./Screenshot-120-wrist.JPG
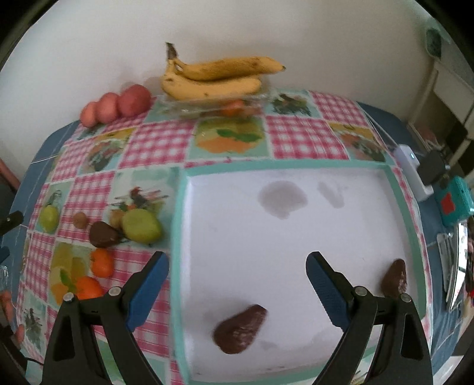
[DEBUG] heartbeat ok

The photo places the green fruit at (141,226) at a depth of 0.164 m.
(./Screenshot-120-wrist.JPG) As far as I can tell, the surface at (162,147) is 0.252 m from the camera.
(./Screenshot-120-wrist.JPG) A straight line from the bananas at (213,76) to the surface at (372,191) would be 0.301 m long.
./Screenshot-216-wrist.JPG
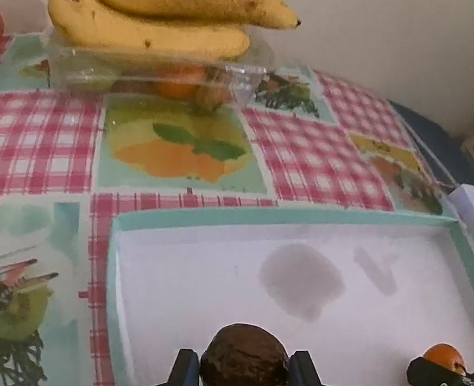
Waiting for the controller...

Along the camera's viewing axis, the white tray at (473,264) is 0.233 m out.
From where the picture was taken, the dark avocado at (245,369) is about 0.098 m away.
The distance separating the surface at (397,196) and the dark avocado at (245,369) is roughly 0.239 m.
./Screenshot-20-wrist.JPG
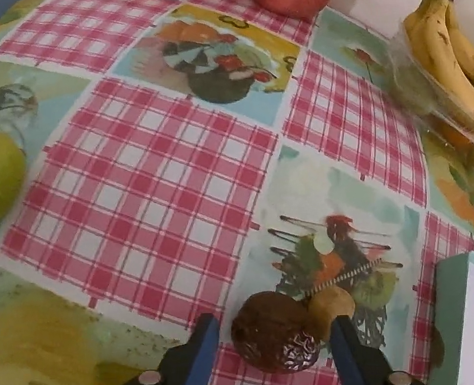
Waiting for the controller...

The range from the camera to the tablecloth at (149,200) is 0.143 m.
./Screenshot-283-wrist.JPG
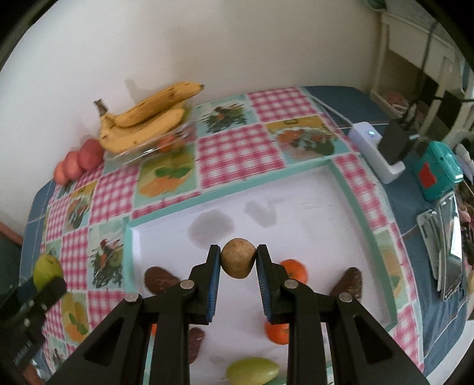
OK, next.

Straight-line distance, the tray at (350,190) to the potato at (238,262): 0.159 m.
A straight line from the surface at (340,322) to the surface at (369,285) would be 0.161 m long.
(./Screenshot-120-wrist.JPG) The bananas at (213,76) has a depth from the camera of 0.245 m.
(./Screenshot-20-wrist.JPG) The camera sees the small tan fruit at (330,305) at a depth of 0.122 m.
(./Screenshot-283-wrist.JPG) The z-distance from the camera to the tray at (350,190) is 0.180 m.
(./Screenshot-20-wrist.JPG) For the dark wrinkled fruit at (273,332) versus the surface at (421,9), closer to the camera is the dark wrinkled fruit at (273,332).
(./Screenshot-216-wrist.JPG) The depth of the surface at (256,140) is 0.261 m.
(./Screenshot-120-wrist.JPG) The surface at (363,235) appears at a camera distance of 0.175 m.
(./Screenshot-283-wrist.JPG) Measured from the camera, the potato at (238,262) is 0.102 m away.
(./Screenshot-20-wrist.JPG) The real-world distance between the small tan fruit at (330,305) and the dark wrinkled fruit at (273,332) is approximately 0.032 m.
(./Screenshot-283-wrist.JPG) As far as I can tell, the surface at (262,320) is 0.160 m from the camera.
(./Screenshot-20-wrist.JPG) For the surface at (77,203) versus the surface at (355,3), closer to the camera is the surface at (77,203).
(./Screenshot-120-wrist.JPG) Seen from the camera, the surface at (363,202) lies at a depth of 0.194 m.
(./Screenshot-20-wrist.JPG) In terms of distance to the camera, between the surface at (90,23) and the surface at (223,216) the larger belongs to the surface at (90,23).
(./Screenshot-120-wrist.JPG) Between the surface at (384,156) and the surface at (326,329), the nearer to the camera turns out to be the surface at (326,329).
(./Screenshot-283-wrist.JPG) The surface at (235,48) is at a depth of 0.264 m.
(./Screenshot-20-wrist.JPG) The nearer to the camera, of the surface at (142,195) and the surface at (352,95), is the surface at (142,195).
